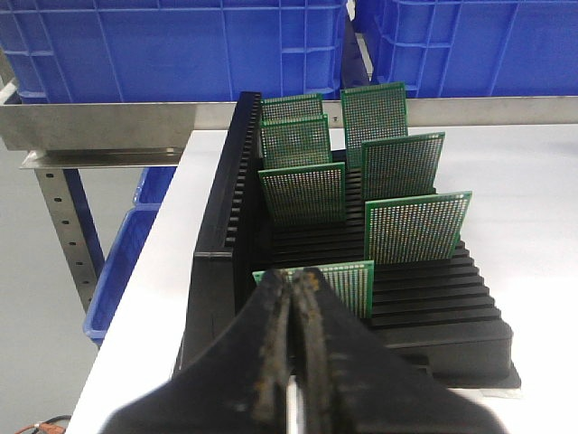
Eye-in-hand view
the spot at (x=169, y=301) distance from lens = 33 cm
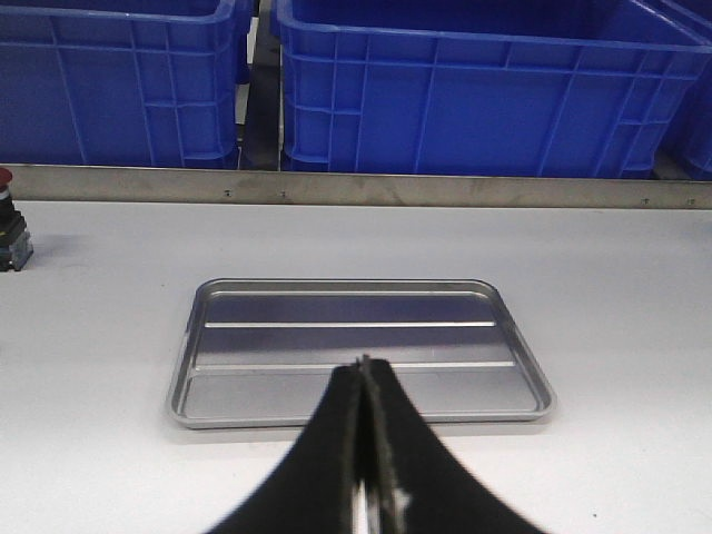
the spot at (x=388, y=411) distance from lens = 9 cm
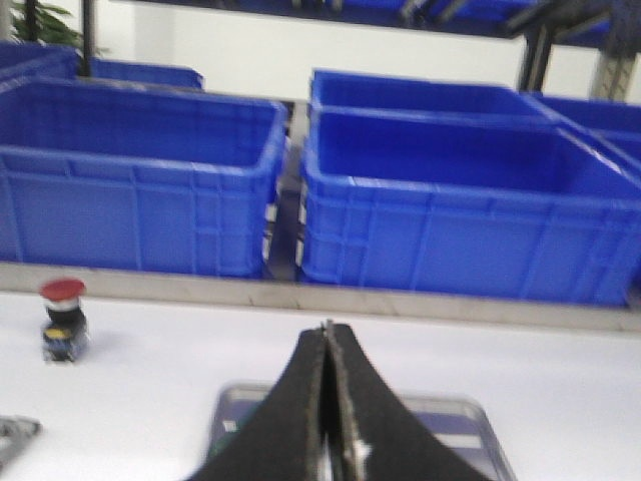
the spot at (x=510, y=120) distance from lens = 87 cm
